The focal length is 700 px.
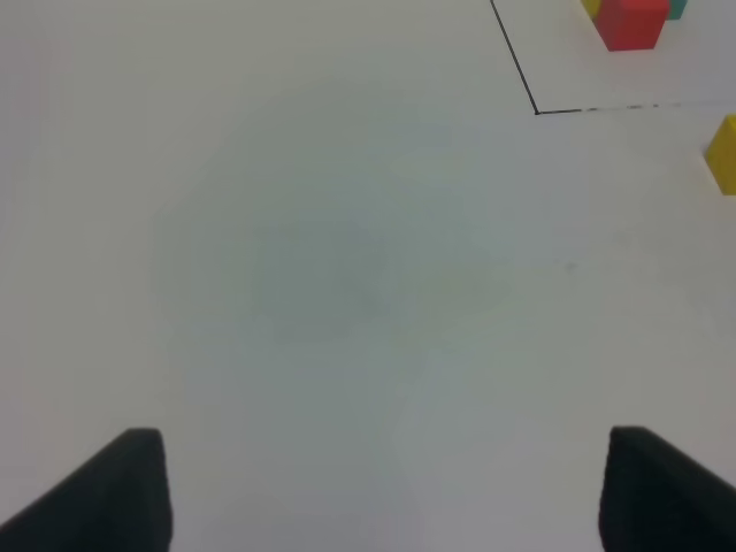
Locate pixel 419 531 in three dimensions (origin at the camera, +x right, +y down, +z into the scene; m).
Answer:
(0.026, 0.127, 0.344)

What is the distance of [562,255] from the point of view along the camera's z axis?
451 millimetres

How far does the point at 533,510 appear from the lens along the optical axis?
1.152 feet

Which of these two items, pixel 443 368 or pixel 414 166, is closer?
pixel 443 368

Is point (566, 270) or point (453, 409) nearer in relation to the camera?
point (453, 409)

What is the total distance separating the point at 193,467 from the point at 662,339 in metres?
0.274

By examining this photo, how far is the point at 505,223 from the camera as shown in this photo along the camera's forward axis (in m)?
0.466

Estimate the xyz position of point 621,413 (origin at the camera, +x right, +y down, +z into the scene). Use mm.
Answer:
(139, 77, 385)

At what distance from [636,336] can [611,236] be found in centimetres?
7.7

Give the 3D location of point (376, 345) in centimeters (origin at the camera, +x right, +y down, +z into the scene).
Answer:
(0.6, 4.3, 40.7)

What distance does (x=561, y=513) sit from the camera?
0.351 meters

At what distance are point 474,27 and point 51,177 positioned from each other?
36.1 centimetres

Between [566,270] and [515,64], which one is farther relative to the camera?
[515,64]

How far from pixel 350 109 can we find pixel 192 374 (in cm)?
24.4

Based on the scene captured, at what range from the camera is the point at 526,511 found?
0.351 m

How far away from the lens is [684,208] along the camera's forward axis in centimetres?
47.9

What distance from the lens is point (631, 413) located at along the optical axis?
38.5 cm

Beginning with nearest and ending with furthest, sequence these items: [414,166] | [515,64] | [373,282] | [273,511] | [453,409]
[273,511] → [453,409] → [373,282] → [414,166] → [515,64]

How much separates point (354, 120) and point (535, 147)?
135 millimetres

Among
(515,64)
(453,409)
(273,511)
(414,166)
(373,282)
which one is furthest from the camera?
(515,64)

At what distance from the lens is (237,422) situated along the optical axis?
375 mm

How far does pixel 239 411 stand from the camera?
379mm

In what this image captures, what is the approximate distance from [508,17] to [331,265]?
31.3 cm
